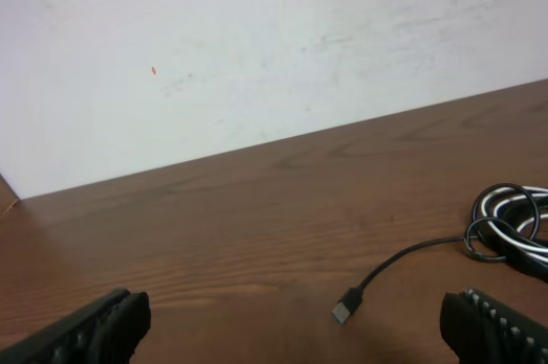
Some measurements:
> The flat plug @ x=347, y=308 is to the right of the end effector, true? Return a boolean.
True
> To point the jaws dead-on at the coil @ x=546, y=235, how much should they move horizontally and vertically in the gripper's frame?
Right by 22.3 centimetres and down by 9.8 centimetres
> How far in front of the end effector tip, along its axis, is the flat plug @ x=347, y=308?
About 13.7 centimetres
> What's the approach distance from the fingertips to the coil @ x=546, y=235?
About 18.2 centimetres
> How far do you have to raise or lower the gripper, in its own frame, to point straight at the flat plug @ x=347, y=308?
Down by 13.9 centimetres
